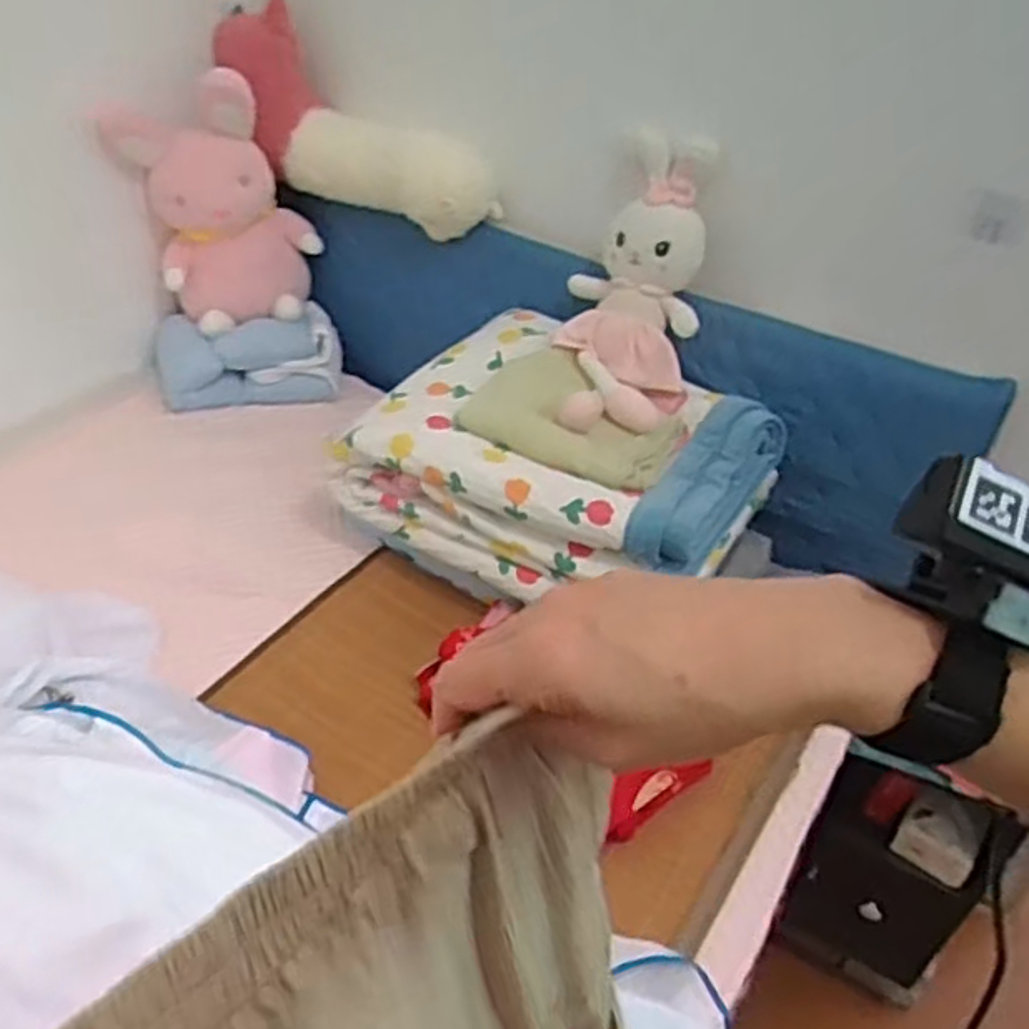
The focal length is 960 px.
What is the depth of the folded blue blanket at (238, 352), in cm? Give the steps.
Edges: (154, 364), (341, 347)
Physical span ≈ 29.6 cm
Span in pixels = √((341 − 154)² + (364 − 347)²) = 188 px
Distance = focal length × physical span / span in pixels = 960 × 29.6 / 188 = 151.1 cm
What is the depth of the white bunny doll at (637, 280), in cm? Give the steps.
Edges: (642, 130), (582, 432)
Physical span ≈ 40.0 cm
Span in pixels = √((642 − 582)² + (432 − 130)²) = 308 px
Distance = focal length × physical span / span in pixels = 960 × 40.0 / 308 = 124.7 cm
